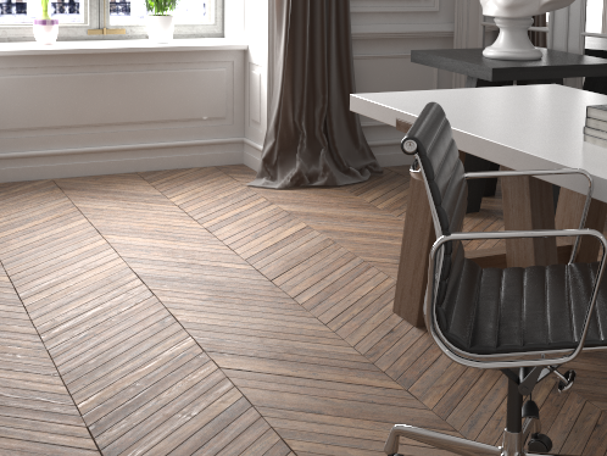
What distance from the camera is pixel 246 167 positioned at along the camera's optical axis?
6123 millimetres

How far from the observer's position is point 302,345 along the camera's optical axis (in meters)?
3.55

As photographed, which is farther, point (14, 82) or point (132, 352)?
point (14, 82)

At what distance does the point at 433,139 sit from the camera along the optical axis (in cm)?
225

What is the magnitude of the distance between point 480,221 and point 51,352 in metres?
2.25

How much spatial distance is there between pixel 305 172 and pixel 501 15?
140 centimetres

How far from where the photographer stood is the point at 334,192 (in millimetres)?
5573

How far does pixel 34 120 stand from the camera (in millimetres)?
5720

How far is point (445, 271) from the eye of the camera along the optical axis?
7.04 feet

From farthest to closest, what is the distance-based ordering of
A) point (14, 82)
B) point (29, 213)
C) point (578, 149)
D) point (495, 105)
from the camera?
point (14, 82) > point (29, 213) > point (495, 105) > point (578, 149)

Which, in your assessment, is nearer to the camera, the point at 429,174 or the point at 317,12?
the point at 429,174

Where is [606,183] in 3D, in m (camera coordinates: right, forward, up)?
(0.73, 2.54, 0.10)

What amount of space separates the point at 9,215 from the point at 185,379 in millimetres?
2124

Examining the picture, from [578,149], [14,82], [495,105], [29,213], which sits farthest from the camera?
[14,82]

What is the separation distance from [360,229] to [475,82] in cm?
90

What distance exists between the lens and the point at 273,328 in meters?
3.70

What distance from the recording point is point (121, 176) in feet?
19.3

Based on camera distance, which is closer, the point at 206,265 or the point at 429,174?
the point at 429,174

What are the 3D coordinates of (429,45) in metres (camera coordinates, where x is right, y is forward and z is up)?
(0.73, 6.12, 1.05)

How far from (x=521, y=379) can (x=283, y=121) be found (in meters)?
3.64

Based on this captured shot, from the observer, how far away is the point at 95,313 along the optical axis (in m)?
3.84

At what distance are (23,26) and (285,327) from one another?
2.97m

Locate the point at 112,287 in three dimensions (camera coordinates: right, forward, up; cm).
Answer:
(-70, 412, -21)
